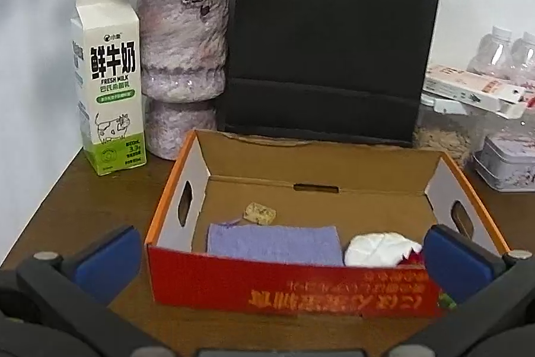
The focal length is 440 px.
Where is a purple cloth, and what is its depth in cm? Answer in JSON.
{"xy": [275, 243], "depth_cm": 45.8}
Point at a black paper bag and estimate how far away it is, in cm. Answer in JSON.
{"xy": [333, 44], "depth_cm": 54.7}
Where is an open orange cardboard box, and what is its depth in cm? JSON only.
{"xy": [315, 285], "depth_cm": 35.1}
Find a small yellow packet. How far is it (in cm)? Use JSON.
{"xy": [259, 212], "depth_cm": 49.8}
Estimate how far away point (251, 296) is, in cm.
35.9
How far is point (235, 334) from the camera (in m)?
0.35
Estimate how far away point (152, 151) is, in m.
0.61
